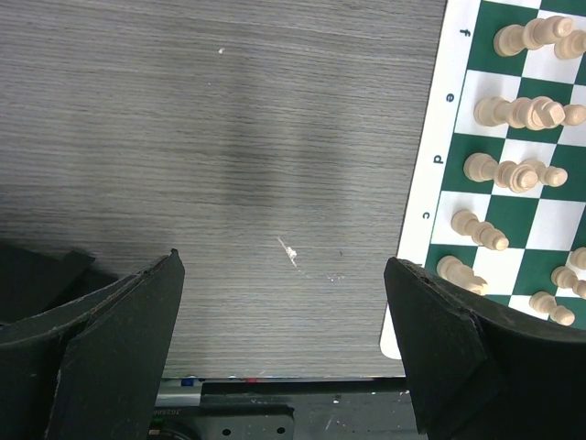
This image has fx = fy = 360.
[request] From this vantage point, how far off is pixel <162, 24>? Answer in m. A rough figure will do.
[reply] 0.19 metres
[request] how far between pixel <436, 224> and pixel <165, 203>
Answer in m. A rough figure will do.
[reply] 0.18 metres
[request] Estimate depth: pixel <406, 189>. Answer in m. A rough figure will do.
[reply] 0.23 metres
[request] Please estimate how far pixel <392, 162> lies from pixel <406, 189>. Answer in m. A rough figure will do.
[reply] 0.02 metres
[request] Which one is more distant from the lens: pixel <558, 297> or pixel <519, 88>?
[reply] pixel <558, 297>
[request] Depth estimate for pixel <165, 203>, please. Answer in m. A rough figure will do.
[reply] 0.22 metres
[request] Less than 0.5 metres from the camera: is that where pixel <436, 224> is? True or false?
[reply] true
